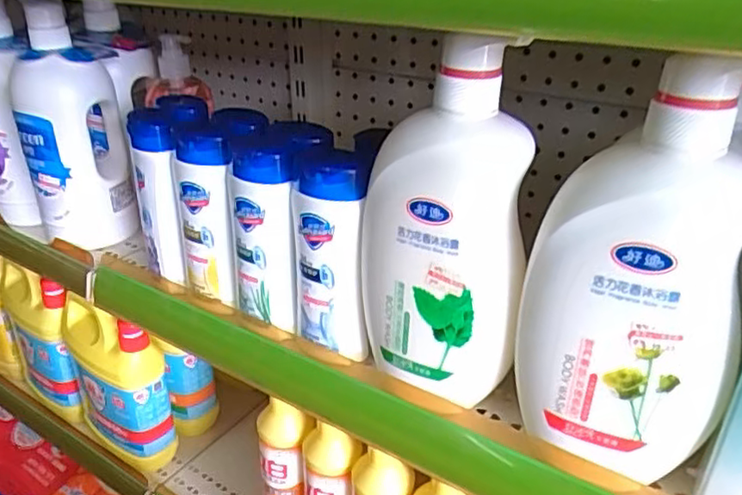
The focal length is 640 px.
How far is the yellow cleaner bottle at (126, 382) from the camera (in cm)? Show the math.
Opposite edges: (102, 309), (144, 472)
True span ≈ 20.4 cm
Span in the image = sqrt((144 - 102)^2 + (472 - 309)^2) = 168 px
Depth = focal length * true span / span in the image = 640 * 20.4 / 168 = 77.7 cm
